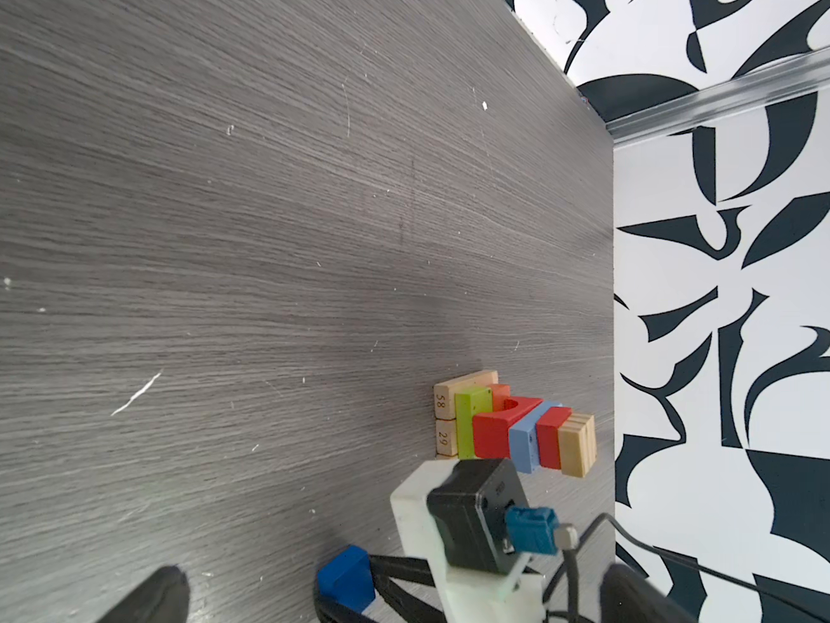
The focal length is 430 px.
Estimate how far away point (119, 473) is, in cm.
17.1
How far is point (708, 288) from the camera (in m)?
0.648
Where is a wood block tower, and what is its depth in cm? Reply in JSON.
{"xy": [515, 426], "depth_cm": 28.5}
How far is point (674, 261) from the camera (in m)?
0.676
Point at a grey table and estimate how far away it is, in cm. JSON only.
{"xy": [94, 248], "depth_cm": 16.6}
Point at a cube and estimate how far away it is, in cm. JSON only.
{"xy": [348, 579], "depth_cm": 24.3}
